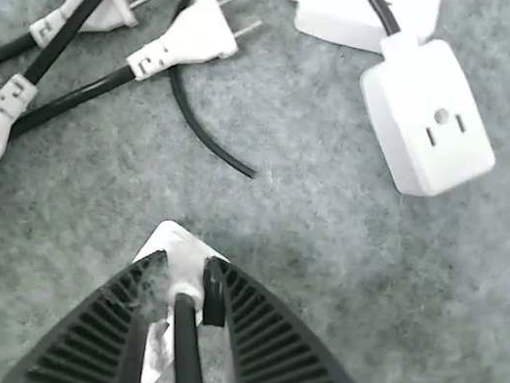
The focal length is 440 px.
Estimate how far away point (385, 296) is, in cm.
16.7
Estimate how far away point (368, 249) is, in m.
0.17
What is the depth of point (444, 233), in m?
0.17
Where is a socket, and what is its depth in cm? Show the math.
Location: (425, 125)
Edge pixels: (393, 35), (452, 187)
Span in the image = sqrt((452 - 393)^2 + (187 - 35)^2) = 163 px
True span: about 5.7 cm
Distance from the camera = focal length * true span / span in the image = 440 * 5.7 / 163 = 15.4 cm
